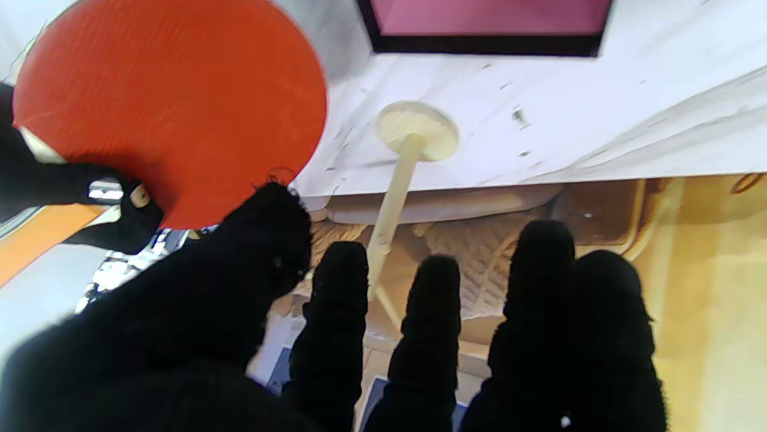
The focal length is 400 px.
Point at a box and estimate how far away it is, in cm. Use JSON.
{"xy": [483, 42], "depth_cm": 22.2}
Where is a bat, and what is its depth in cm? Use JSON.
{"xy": [167, 103], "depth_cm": 21.1}
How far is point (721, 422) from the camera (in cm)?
34.3
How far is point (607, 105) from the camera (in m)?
0.33
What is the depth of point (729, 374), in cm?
35.4
